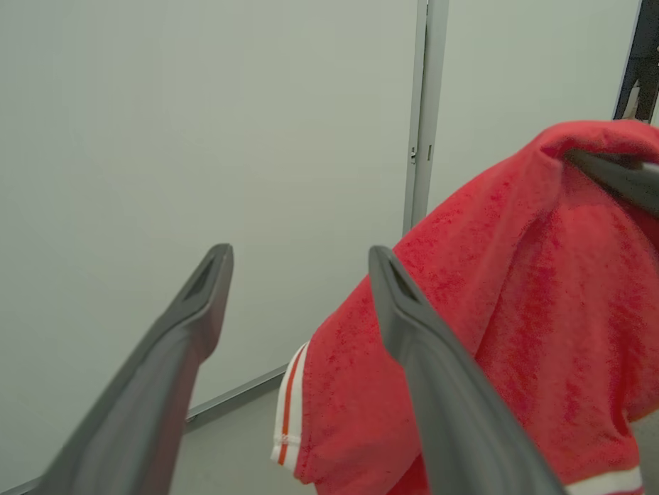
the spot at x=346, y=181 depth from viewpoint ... 69 centimetres
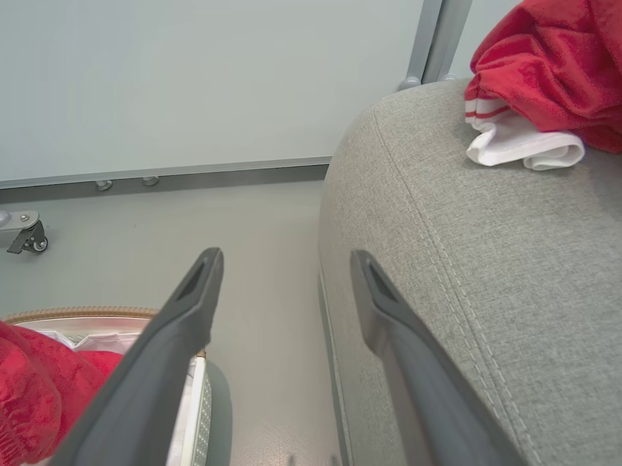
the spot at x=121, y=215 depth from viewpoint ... 67 centimetres
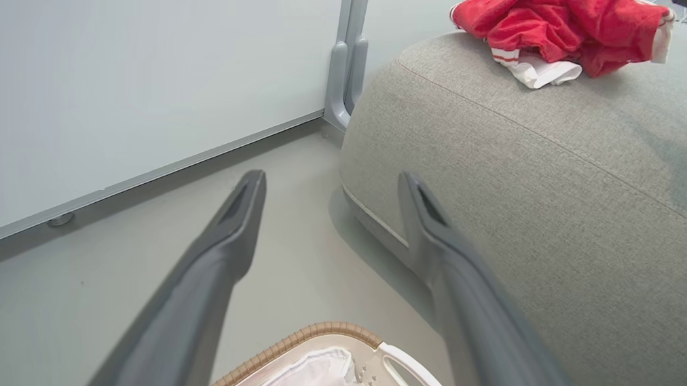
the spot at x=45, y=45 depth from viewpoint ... 34 centimetres
